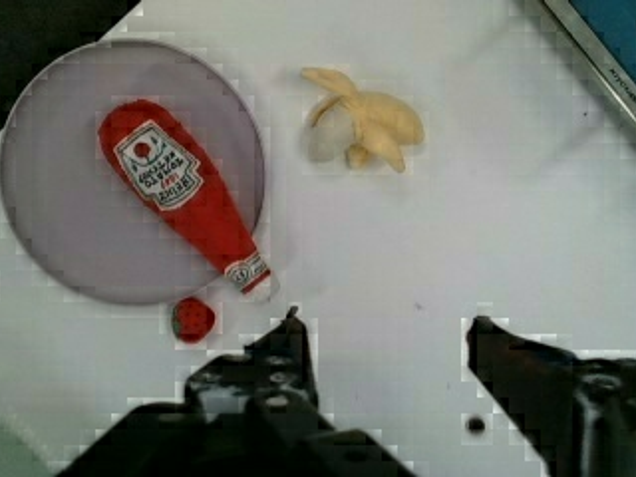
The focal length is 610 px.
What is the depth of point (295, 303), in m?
0.57
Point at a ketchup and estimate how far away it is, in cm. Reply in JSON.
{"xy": [179, 195], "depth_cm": 51.9}
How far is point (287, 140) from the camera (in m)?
0.57
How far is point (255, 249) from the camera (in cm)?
53.9
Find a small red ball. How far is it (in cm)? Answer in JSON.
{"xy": [193, 318], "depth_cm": 55.9}
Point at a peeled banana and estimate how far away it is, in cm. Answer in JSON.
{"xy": [362, 128], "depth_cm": 55.2}
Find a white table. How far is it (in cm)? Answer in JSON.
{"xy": [396, 247], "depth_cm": 56.8}
